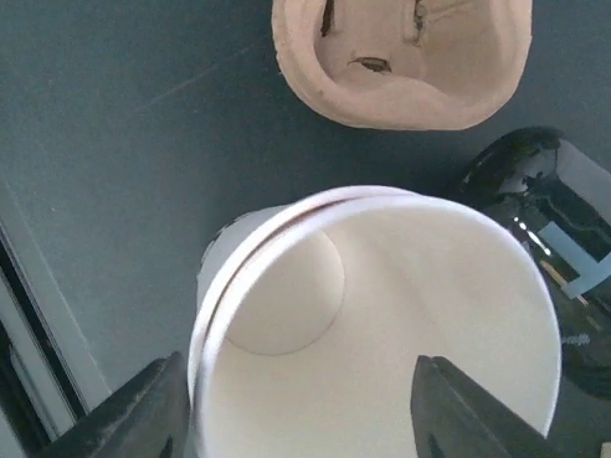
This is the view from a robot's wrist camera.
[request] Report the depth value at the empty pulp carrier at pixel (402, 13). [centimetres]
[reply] about 22.5 centimetres
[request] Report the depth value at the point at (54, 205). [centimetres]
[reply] about 20.0 centimetres
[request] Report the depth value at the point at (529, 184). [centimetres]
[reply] about 20.2 centimetres
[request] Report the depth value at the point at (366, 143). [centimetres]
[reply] about 24.0 centimetres
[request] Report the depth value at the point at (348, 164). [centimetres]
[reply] about 23.8 centimetres
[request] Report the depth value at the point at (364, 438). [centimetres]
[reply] about 14.4 centimetres
